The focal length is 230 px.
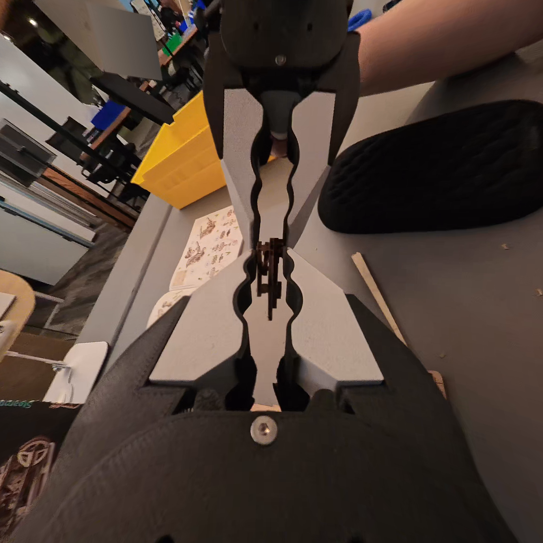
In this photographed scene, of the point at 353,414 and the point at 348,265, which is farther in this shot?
the point at 348,265

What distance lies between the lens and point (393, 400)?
0.059 meters

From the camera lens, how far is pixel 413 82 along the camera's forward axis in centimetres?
25.1

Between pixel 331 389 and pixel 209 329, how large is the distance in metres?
0.043

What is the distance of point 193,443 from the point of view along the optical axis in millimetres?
48

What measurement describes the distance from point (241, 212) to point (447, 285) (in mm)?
161

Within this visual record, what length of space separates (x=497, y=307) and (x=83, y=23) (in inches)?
309.91

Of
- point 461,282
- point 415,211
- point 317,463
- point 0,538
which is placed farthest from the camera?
point 0,538

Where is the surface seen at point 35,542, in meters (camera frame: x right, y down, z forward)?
(-0.040, 0.046, 0.039)

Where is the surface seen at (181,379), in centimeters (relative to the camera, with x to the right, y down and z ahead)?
(-2.5, 3.0, 6.4)

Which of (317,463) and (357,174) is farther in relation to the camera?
(357,174)

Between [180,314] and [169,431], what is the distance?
0.043 meters

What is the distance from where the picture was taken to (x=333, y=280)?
22.4 cm

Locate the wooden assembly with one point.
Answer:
[269,274]

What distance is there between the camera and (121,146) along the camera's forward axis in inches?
80.98

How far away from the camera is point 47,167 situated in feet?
5.594

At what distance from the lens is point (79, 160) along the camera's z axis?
259.5cm

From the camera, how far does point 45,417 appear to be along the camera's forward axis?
0.871 feet
